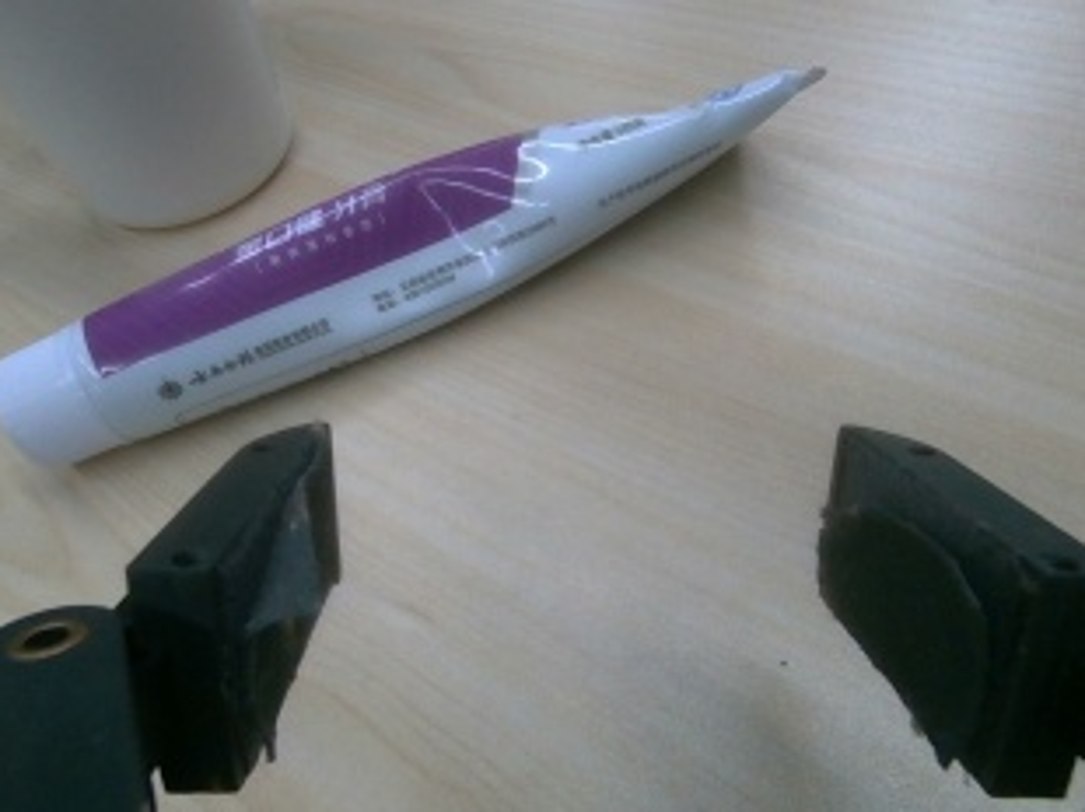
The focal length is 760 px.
Give your best guess for how wide the tube is. No need to be exact. Don't use digits.
three centimetres
How far does the tube extend at its longest? No need to be exact. Don't use digits.
nineteen centimetres
Estimate how far the white cup located at (138, 78) lies from the tube located at (425, 239) in the physical scene. No need to be exact. Don't use digits.
nine centimetres
